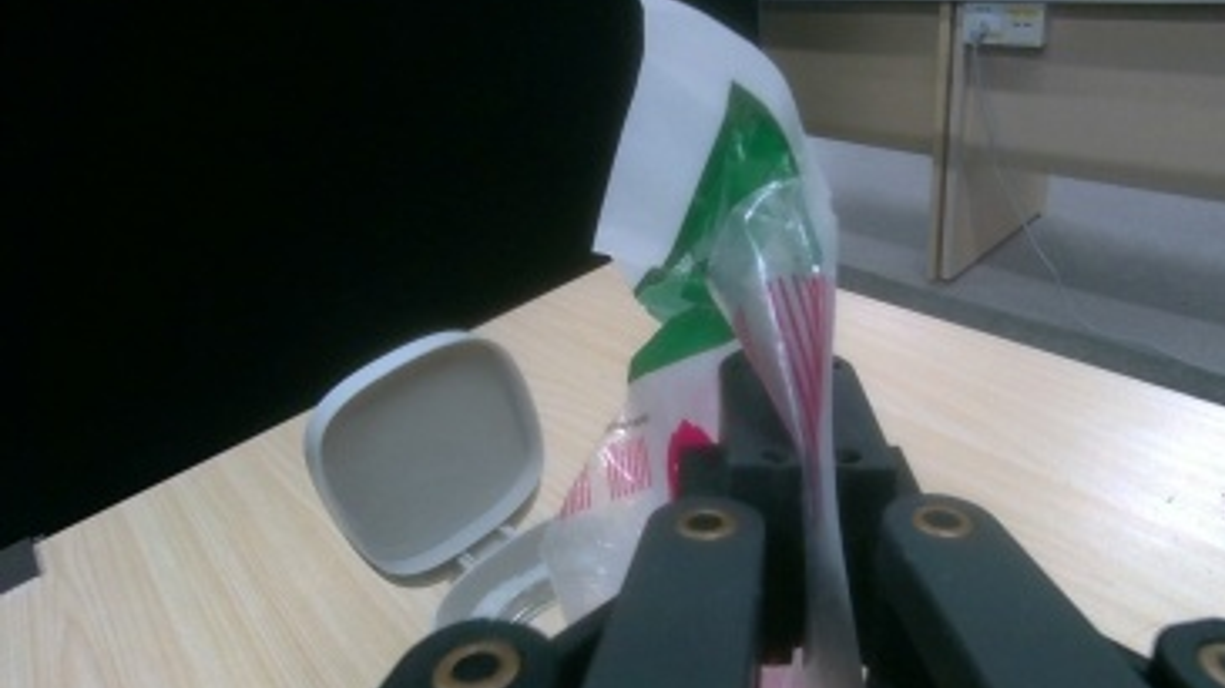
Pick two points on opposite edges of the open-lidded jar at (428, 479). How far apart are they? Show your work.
Actual size ≈ 7.7 cm
Edges: (318, 487), (539, 473)
Apparent size = sqrt((539 - 318)^2 + (487 - 473)^2) = 221 px
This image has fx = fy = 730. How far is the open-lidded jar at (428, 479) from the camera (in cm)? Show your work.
Depth = focal length * actual size / apparent size = 730 * 7.7 / 221 = 25.4 cm
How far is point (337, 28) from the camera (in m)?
0.520
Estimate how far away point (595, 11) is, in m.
0.661
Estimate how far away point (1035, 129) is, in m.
1.481
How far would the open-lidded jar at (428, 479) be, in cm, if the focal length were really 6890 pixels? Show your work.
Depth = focal length * actual size / apparent size = 6890 * 7.7 / 221 = 240.1 cm
